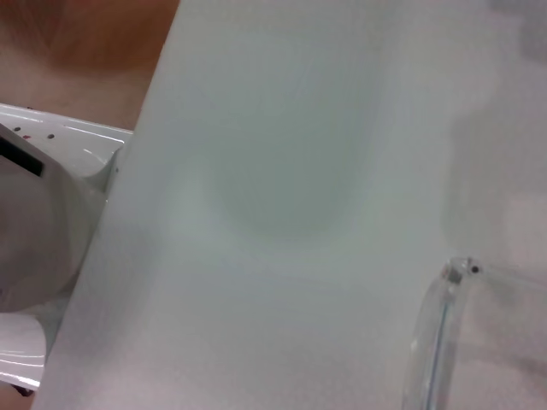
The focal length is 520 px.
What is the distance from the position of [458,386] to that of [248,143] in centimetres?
13.8

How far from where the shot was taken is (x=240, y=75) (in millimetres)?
249

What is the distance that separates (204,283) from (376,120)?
10.8cm

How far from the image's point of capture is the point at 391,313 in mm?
222

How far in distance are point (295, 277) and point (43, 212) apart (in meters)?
0.48

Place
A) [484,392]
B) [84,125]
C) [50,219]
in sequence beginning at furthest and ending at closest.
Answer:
[84,125] → [50,219] → [484,392]

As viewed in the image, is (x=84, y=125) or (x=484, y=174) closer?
(x=484, y=174)

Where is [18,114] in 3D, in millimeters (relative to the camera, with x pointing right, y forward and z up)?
(-412, 825, 145)

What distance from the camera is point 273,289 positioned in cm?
22.8

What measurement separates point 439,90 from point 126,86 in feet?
3.37

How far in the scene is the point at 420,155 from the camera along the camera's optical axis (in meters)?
0.24

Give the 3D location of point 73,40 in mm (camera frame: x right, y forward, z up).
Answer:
(-467, 1185, 376)

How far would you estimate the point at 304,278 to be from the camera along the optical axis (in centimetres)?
22.8

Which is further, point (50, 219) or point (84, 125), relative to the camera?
point (84, 125)

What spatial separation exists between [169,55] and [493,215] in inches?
6.62

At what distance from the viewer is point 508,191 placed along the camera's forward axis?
23.0 centimetres

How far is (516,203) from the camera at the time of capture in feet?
0.75

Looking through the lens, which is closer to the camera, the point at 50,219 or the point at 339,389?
the point at 339,389

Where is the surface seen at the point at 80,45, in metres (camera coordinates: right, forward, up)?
(-0.448, 1.181, 0.364)

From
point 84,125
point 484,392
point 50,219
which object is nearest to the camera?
point 484,392

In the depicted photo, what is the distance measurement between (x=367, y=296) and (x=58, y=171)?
0.52 meters

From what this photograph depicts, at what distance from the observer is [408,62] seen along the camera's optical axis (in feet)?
0.80

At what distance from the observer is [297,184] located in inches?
9.31
